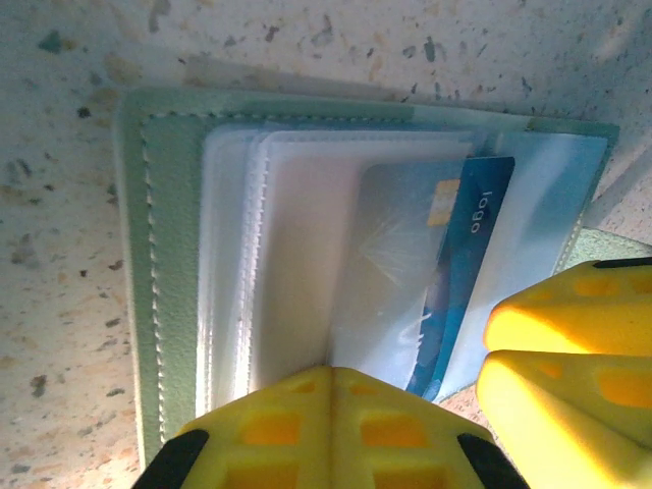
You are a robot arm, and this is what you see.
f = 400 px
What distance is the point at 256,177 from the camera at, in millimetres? The camera is 63 mm from the point at 256,177.
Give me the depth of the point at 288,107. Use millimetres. I'd say 68 mm.
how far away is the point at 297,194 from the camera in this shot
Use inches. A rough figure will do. It's 3 in away.
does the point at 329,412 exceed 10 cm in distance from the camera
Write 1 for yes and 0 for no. 0
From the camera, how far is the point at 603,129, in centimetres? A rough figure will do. About 13 cm.
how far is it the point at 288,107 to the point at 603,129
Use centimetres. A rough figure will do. Approximately 12 cm.
